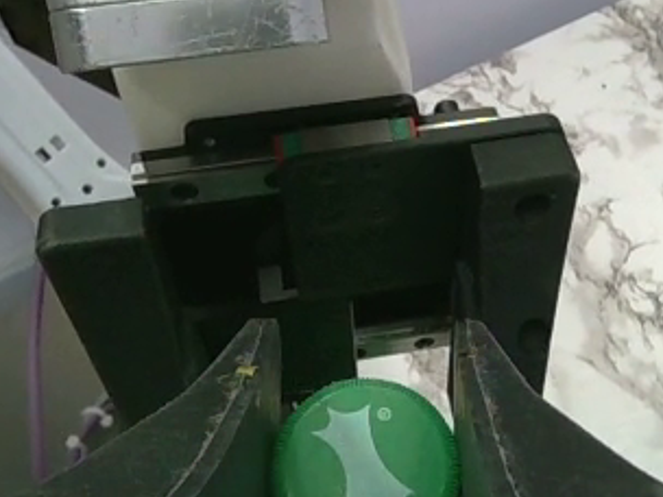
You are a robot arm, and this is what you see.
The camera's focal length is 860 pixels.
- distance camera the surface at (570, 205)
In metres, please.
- I'd say 0.173 metres.
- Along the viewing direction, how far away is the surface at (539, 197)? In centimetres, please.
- Approximately 17.1 centimetres.
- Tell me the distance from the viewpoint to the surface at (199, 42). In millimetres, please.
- The camera is 129 millimetres from the surface at (199, 42).
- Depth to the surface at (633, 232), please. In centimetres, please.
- The depth is 56.3 centimetres.
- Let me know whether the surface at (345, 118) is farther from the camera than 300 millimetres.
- No.
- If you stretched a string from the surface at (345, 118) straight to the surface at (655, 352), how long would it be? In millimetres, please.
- The distance is about 372 millimetres.
